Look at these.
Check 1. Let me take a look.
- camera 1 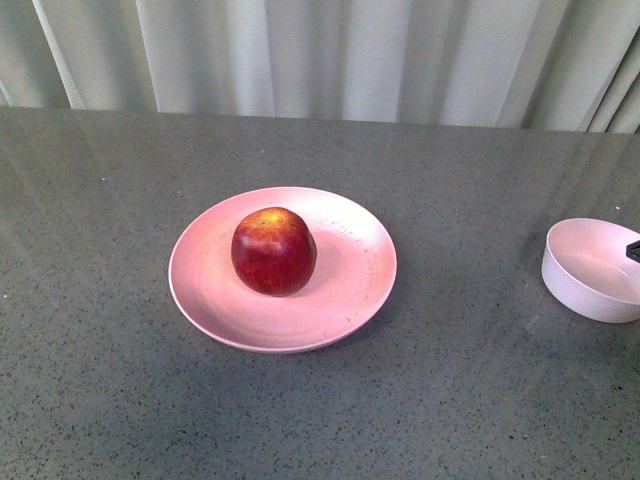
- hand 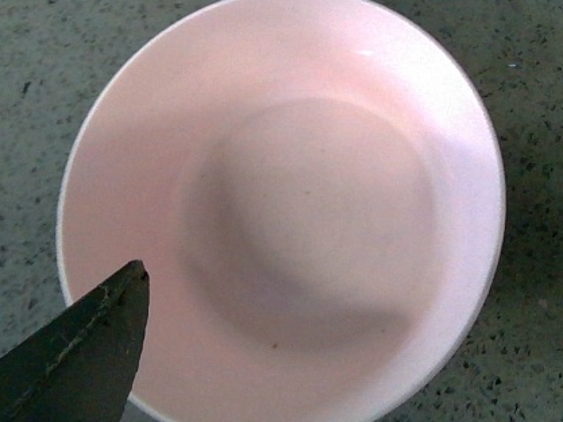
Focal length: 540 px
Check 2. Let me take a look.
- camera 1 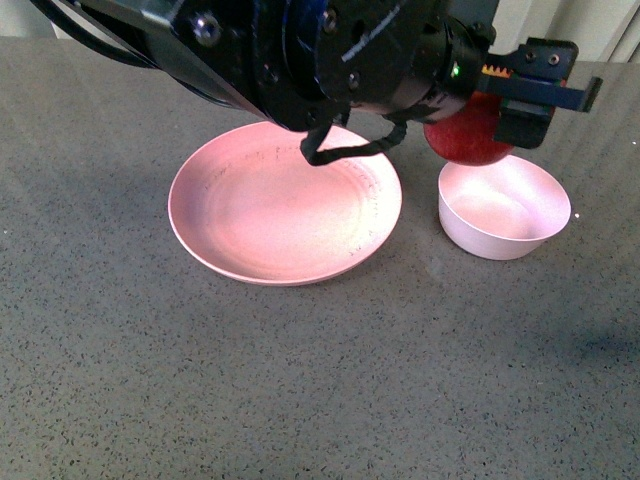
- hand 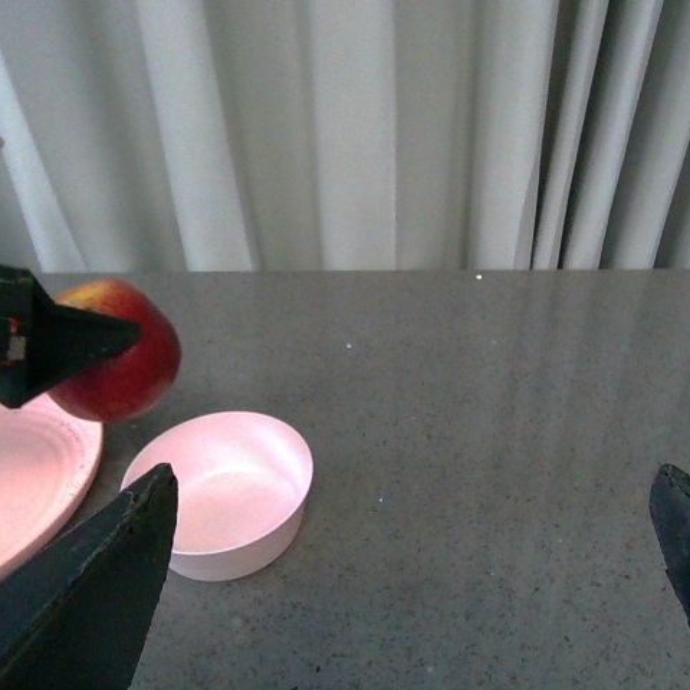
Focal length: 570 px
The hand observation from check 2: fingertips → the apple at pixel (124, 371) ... 27.1 cm.
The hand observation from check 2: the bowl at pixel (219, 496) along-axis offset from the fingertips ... 22.1 cm.
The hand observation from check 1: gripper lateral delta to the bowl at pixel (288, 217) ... Left 2.1 cm.
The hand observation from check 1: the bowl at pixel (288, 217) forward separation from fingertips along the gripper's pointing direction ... 6.6 cm.
